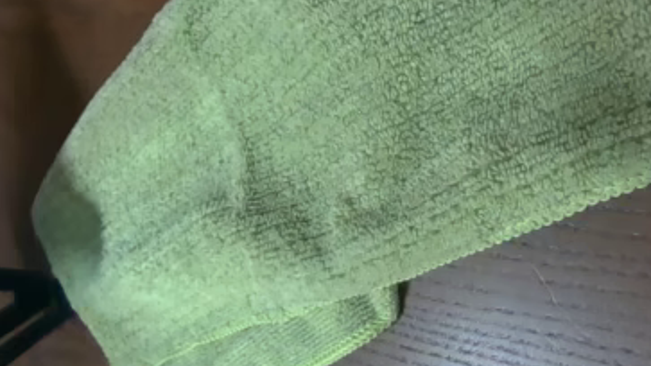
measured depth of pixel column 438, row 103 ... 17.7 centimeters.
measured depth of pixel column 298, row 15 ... 19.7 centimeters.
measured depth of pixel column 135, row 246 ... 25.3 centimeters.
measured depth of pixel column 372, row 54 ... 18.5 centimeters.
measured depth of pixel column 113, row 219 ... 26.9 centimeters.
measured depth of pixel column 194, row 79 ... 23.2 centimeters.
